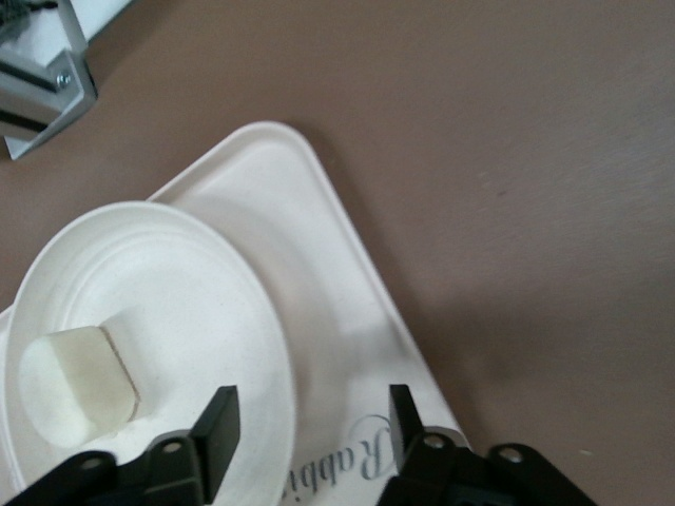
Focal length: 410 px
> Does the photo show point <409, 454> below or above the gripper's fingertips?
Below.
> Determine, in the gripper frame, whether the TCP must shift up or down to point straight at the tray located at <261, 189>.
Up.
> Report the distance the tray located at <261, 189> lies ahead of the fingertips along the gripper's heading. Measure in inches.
2.9 in.
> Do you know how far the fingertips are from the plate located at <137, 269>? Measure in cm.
14.5 cm.
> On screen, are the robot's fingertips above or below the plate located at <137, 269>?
Below.
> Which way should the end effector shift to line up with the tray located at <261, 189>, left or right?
Left.
